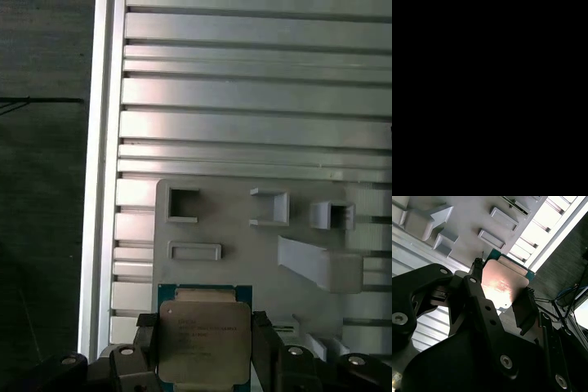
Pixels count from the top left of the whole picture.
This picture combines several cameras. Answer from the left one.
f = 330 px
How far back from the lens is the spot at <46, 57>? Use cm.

About 125.1 centimeters.

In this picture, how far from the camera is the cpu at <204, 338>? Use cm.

About 14.9 centimeters.

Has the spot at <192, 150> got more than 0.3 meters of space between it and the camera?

Yes.

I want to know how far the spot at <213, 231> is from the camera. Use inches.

About 14.6 inches.

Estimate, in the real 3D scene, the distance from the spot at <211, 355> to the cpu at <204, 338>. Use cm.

About 0.9 centimeters.

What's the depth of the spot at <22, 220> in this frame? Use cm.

About 120.8 centimeters.

